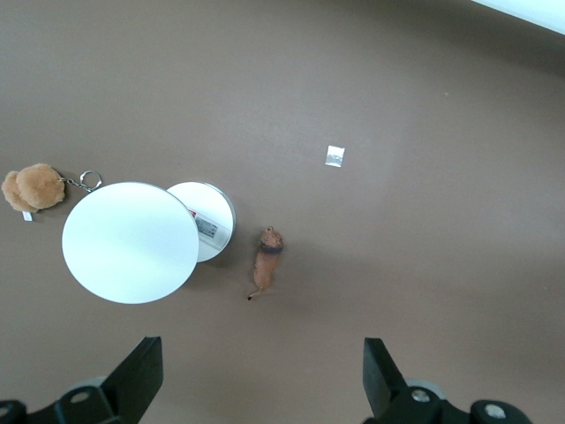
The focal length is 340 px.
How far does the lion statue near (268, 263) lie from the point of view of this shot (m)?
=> 0.526
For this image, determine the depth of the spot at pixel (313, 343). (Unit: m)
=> 0.553
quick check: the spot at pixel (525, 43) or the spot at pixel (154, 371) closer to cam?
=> spot at pixel (154, 371)
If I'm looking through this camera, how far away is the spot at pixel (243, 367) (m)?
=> 0.553
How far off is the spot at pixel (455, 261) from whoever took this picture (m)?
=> 0.546
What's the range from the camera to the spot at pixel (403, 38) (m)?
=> 0.502
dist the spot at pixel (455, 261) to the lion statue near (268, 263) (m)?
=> 0.298
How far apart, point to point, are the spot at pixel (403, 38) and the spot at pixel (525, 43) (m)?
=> 0.185
